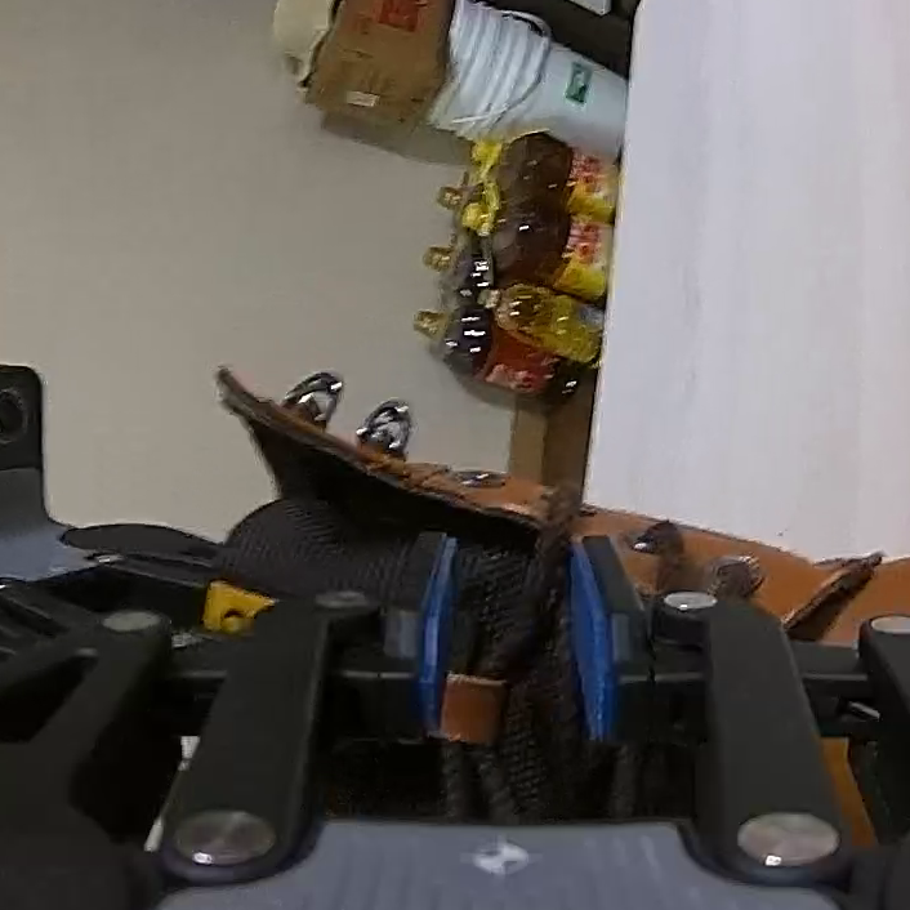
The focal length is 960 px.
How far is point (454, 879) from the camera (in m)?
0.054
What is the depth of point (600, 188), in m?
2.078
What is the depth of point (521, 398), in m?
2.184
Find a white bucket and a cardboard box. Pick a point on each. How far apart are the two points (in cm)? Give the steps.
White bucket: at (512, 77), depth ≈ 214.6 cm
Cardboard box: at (383, 54), depth ≈ 204.1 cm
Gap across the image ≈ 28.5 cm
Depth gap = 214.6 - 204.1 = 10.5 cm
Distance = sqrt(gap across the image^2 + depth gap^2) = sqrt(28.5^2 + 10.5^2) = 30.4 cm
